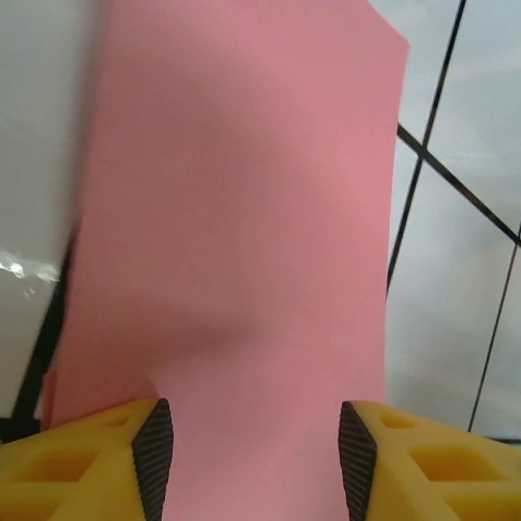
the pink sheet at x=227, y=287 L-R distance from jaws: 0.7 cm left
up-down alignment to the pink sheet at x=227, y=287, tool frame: 2.2 cm up
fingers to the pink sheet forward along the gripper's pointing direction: 2.0 cm
